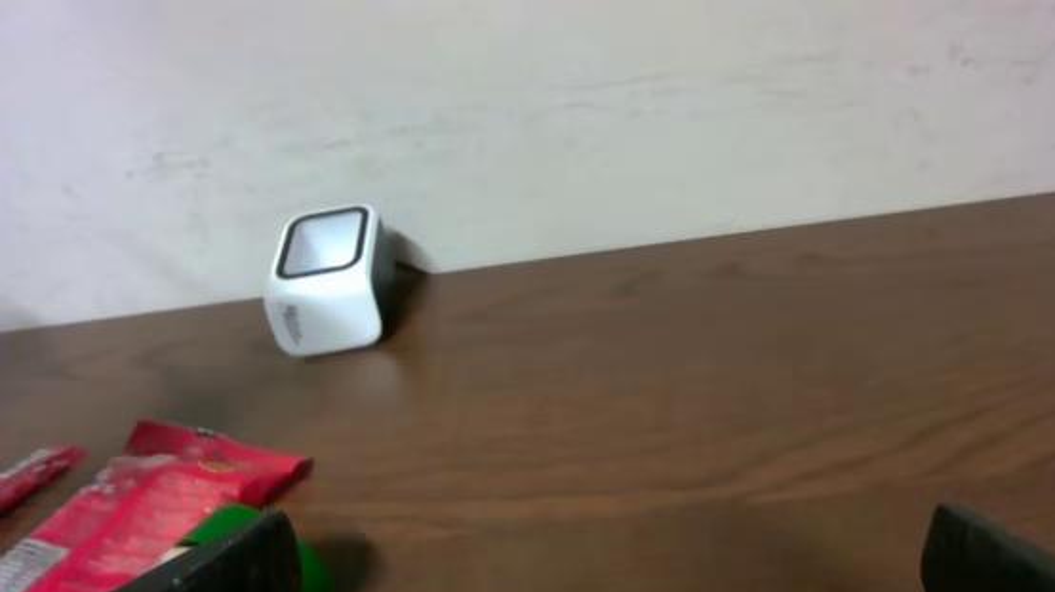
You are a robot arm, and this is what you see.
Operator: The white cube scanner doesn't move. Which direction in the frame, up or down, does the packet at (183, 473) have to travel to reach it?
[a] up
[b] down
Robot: a
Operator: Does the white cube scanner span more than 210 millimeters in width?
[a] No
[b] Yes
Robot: a
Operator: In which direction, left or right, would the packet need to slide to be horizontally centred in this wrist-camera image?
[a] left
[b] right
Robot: b
